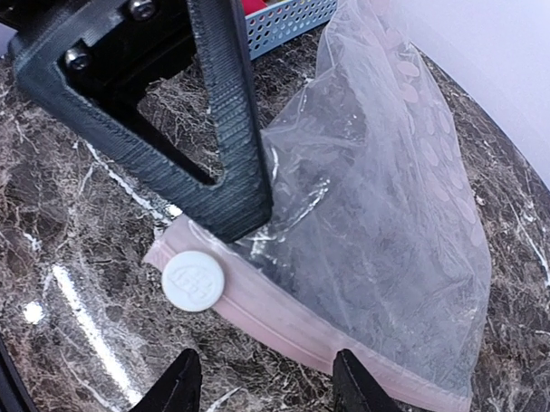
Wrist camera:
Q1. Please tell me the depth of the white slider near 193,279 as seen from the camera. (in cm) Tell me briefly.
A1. I'd estimate 7.1 cm.

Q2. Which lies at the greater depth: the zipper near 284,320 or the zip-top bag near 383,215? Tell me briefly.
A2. The zip-top bag is further away.

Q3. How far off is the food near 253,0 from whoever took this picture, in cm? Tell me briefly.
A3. 33.1 cm.

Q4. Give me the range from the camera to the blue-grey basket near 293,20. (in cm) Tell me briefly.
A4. I'd say 36.2 cm.

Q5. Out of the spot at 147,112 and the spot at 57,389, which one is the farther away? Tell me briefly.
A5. The spot at 147,112 is more distant.

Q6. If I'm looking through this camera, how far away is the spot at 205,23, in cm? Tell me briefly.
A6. 6.1 cm.

